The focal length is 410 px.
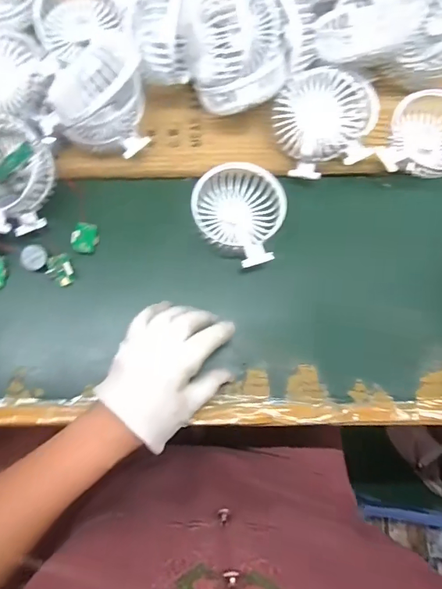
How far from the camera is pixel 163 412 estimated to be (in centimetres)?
32.1

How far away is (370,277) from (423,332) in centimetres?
9.8

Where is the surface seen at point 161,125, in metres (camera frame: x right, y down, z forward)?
(-0.066, -0.184, 0.436)

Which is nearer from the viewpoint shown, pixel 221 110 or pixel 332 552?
pixel 332 552

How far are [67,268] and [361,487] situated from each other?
1.018 metres

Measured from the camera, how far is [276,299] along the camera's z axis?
64.9 centimetres

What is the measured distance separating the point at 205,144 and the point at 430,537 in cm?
104.7

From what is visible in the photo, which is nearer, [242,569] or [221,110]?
[242,569]

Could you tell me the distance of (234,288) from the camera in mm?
641

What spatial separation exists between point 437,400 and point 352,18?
386 mm

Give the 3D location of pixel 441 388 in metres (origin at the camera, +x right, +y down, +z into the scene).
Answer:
(0.199, 0.085, 0.408)

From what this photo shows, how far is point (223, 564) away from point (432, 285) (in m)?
0.437

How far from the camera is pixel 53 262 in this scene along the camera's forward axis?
382mm

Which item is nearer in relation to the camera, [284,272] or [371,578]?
[371,578]

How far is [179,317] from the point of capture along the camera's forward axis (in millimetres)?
358

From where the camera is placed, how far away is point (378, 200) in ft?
1.927

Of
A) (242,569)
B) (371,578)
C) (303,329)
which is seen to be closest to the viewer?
(242,569)

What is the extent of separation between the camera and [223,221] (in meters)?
0.415

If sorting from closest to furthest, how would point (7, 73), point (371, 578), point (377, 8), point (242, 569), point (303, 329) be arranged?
1. point (242, 569)
2. point (371, 578)
3. point (7, 73)
4. point (377, 8)
5. point (303, 329)

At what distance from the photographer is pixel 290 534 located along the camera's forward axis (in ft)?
1.054

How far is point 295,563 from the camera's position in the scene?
0.288 metres

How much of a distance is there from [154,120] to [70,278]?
0.646 ft

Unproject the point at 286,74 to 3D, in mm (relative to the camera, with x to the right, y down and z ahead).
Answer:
(63, -218, 405)
